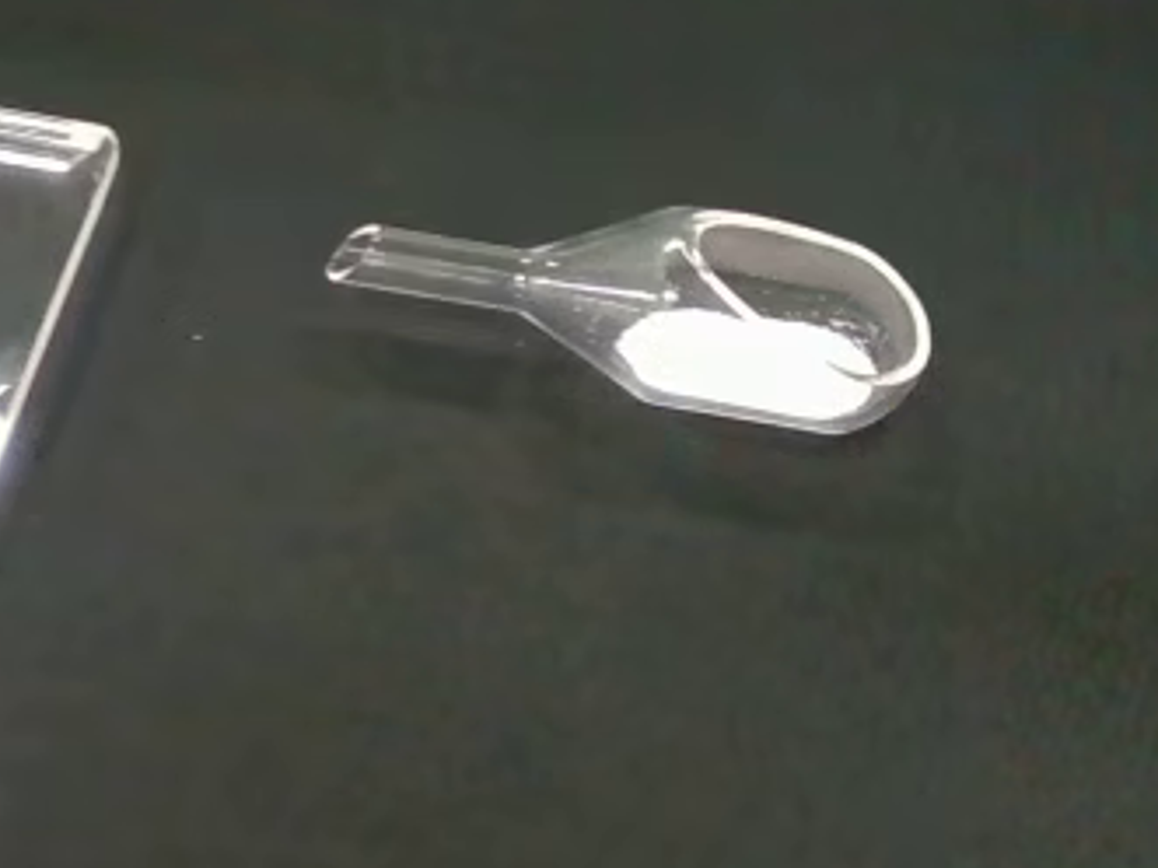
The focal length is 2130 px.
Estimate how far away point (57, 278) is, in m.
0.396
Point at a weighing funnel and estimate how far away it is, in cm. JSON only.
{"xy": [676, 327], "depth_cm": 37.7}
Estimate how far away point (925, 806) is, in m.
0.334
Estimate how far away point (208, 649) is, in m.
0.348
